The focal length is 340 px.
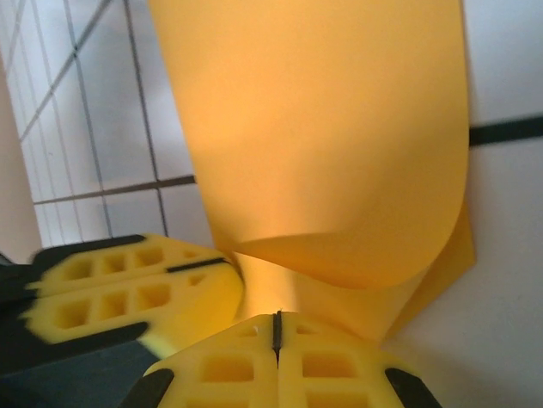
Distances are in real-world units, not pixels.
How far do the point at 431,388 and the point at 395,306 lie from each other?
0.021m

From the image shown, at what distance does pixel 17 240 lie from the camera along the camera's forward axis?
1.841 ft

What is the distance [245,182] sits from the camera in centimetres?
11.4

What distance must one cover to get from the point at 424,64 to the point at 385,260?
0.141ft

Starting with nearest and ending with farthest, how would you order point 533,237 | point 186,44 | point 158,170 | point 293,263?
point 533,237 → point 293,263 → point 186,44 → point 158,170

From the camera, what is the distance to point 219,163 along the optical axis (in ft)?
0.405

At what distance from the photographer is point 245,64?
10.5 cm

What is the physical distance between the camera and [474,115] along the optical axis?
0.204 ft

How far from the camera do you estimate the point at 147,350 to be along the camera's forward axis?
95 mm

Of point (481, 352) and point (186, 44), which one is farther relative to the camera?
point (186, 44)

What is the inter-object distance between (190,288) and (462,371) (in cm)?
7.8

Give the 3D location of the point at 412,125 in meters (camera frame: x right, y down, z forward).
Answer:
(0.029, -0.016, 0.070)

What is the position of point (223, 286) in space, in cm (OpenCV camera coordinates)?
(-1.6, 2.8, 11.7)

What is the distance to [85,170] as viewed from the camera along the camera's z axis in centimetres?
27.1

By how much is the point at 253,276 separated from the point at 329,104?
65mm

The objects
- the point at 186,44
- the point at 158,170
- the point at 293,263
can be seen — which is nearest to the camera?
the point at 293,263

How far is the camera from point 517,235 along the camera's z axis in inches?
2.38

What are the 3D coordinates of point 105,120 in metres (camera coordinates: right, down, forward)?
(-0.106, -0.053, 0.215)

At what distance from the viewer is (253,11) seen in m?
0.098

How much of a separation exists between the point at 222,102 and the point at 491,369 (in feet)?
0.340

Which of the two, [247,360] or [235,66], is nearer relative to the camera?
[247,360]

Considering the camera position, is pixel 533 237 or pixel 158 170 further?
pixel 158 170
